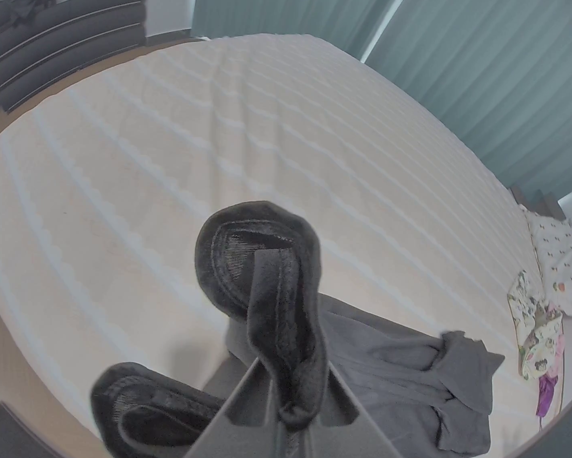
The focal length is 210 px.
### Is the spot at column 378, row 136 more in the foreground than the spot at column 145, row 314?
no

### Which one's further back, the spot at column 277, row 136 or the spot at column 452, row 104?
spot at column 452, row 104

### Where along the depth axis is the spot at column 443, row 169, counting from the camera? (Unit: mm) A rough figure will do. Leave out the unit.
541

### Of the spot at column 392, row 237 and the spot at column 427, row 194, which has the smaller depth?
spot at column 392, row 237

